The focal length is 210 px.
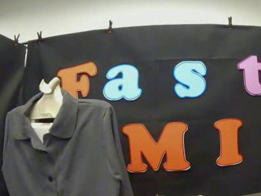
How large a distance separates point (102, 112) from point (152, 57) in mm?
811

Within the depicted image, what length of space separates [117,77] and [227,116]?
0.756 metres

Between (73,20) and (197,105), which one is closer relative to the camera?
(197,105)

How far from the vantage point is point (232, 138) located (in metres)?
1.155

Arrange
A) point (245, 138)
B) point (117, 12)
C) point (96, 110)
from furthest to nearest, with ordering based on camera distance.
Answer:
1. point (117, 12)
2. point (245, 138)
3. point (96, 110)

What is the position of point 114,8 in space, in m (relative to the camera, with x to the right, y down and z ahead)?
(-0.223, -0.921, 1.759)

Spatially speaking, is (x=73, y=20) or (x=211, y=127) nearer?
(x=211, y=127)

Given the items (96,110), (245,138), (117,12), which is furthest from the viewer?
(117,12)

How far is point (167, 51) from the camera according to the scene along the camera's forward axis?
51.72 inches

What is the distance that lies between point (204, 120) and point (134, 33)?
813 millimetres

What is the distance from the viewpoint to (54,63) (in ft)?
4.732

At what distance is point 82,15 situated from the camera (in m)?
1.793

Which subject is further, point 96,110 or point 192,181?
point 192,181

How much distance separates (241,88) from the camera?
3.905ft

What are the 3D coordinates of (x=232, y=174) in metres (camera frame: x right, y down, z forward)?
(0.611, 0.569, 1.116)

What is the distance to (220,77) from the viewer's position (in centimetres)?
122.4

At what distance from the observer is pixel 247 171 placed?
43.39 inches

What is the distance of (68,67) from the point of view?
141.3 cm

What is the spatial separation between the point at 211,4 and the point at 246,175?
5.543 ft

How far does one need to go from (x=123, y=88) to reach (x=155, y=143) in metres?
0.429

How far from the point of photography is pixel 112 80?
1.337m

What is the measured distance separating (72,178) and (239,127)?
105.3 centimetres

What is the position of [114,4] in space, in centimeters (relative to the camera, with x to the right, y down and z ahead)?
(-24.0, -97.8, 177.7)
